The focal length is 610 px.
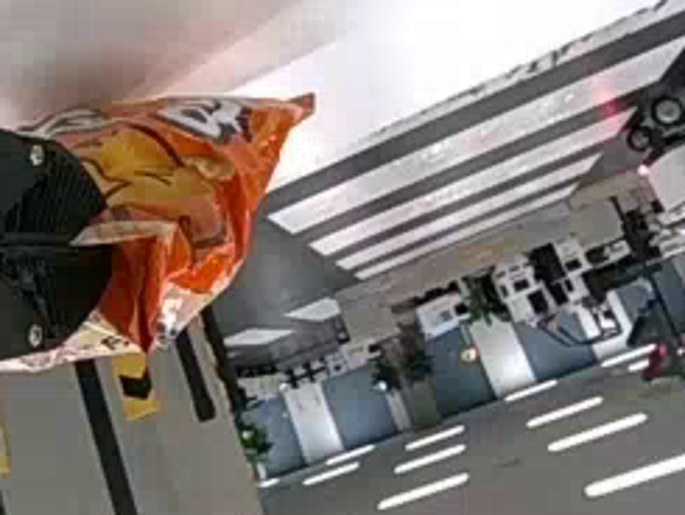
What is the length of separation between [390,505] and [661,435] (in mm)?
3344

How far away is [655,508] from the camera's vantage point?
4.91m

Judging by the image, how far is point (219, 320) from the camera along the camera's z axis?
18.403 feet

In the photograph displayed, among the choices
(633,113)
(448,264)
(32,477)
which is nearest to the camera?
(32,477)

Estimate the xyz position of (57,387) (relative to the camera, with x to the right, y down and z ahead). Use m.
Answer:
(-1.101, 0.502, 2.276)

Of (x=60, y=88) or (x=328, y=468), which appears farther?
(x=328, y=468)

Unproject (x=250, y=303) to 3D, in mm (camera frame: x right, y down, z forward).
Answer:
(-837, 413, 5424)

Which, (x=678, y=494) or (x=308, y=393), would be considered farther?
(x=308, y=393)

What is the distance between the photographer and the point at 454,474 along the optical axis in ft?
27.97

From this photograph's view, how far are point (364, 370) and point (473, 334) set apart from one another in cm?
246.7

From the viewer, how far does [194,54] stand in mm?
325

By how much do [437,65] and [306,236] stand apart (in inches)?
133.56

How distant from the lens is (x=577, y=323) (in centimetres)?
1294.6

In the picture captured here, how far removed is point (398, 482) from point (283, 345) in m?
2.82

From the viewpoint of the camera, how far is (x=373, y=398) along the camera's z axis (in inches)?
525.39

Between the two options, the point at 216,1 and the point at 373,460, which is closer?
the point at 216,1

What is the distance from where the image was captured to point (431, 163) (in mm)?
3374

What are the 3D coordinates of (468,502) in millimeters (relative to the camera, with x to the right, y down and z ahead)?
(1375, 2710, 6893)

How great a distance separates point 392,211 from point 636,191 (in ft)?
11.79

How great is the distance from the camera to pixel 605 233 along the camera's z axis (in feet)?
20.89

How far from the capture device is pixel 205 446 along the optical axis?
2579mm

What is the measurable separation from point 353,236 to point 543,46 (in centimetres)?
382.6

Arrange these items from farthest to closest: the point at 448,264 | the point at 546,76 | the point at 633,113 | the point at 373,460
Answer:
the point at 373,460 > the point at 448,264 > the point at 633,113 > the point at 546,76
